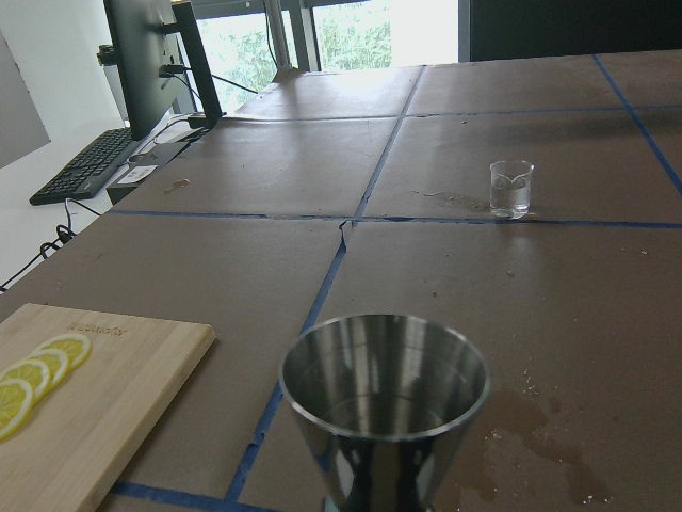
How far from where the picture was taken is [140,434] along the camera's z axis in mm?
389

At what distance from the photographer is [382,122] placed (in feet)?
3.146

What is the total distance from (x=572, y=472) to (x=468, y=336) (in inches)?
5.66

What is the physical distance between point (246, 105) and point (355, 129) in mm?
362

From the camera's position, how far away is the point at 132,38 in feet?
2.954

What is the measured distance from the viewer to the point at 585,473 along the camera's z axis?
329 millimetres

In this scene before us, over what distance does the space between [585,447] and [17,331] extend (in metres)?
0.531

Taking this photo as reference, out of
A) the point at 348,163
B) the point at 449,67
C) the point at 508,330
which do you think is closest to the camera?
the point at 508,330

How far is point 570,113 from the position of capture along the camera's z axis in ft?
2.866

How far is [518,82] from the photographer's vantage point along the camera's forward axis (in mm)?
1069

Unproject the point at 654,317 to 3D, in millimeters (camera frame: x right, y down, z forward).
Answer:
(279, 52, 440)

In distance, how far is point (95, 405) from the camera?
409mm

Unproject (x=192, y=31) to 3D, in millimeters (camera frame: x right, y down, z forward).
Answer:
(-323, -492, 1072)

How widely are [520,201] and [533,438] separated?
0.325 m

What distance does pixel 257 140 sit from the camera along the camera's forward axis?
3.142 feet

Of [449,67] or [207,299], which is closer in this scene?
[207,299]

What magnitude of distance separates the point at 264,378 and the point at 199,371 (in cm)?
6.4

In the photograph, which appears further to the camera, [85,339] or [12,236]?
[12,236]

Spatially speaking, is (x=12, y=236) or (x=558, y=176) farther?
(x=12, y=236)

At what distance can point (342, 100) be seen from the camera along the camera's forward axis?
43.94 inches

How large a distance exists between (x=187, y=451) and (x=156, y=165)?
75.4 centimetres

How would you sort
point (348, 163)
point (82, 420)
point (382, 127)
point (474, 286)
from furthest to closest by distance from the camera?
point (382, 127) → point (348, 163) → point (474, 286) → point (82, 420)

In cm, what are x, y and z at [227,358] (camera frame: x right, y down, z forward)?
(-10.7, 9.4, 46.4)
